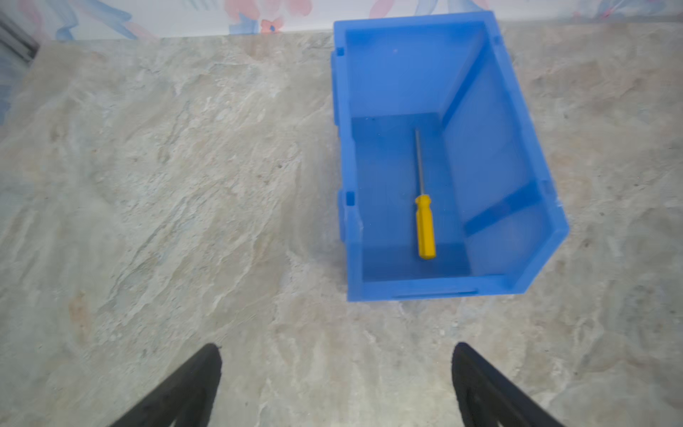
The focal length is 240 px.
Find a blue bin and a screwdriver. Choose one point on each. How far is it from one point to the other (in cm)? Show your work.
Blue bin: at (406, 171), depth ≈ 30.2 cm
Screwdriver: at (425, 228), depth ≈ 26.7 cm
Gap across the image ≈ 6.7 cm
Depth gap = 30.2 - 26.7 = 3.5 cm
Total distance = sqrt(gap across the image^2 + depth gap^2) = sqrt(6.7^2 + 3.5^2) = 7.6 cm
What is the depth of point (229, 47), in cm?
38.1
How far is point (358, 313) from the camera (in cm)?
25.8
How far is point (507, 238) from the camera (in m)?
0.211
